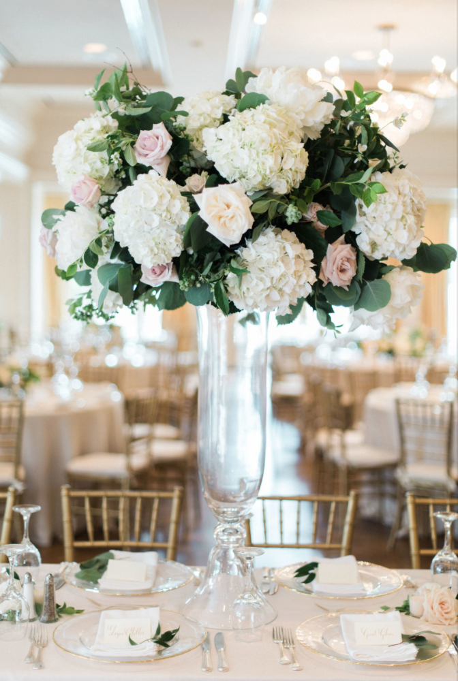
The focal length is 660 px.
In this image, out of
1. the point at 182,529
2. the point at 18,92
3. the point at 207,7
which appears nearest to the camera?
the point at 182,529

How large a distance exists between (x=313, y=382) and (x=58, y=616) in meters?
4.74

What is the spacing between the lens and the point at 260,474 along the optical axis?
1.62m

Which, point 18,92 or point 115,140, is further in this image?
point 18,92

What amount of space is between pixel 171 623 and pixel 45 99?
9.22 meters

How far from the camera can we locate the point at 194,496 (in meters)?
5.35

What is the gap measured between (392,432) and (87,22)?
15.6 feet

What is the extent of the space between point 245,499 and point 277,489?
13.5ft

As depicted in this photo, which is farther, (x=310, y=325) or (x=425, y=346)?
(x=310, y=325)

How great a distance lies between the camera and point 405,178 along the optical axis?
1494 mm

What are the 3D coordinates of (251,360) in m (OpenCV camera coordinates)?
(0.06, 0.05, 1.61)

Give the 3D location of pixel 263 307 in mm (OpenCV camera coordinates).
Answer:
(74, -71, 1429)

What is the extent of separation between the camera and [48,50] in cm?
725

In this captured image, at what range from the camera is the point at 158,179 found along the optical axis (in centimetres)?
140

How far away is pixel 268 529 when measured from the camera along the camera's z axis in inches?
185

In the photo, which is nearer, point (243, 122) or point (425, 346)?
point (243, 122)

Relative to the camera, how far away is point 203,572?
1903mm

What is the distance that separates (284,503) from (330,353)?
3972 millimetres

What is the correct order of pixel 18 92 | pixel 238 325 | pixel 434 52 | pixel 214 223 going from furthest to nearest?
1. pixel 18 92
2. pixel 434 52
3. pixel 238 325
4. pixel 214 223

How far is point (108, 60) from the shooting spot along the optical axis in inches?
294

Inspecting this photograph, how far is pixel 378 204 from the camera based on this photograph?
1.45 m

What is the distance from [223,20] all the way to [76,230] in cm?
530

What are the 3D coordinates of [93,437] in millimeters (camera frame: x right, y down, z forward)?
(-962, 687, 4703)
